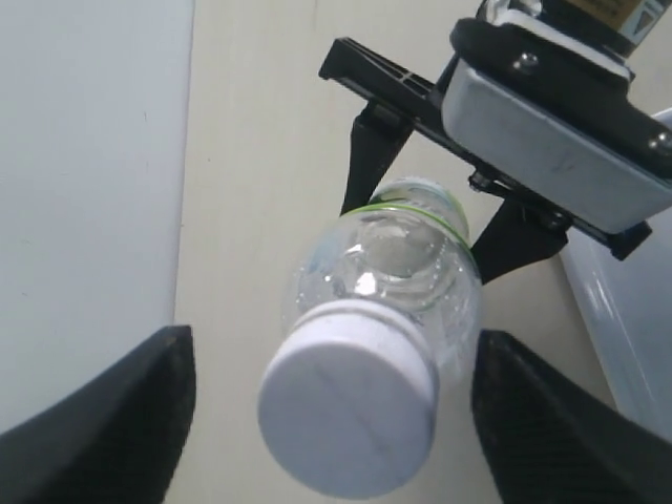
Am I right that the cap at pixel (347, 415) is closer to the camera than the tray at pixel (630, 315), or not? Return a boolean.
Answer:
True
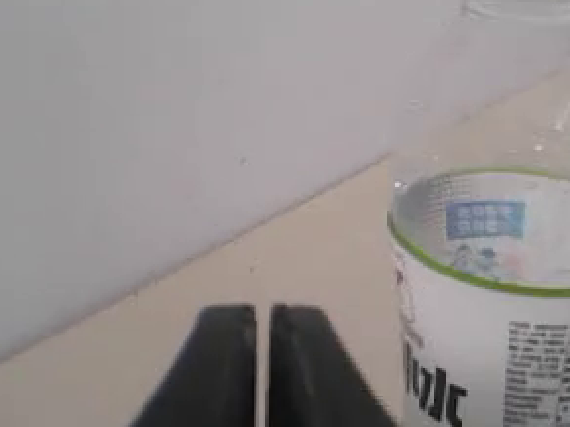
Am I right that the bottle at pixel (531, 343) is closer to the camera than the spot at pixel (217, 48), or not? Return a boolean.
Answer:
True
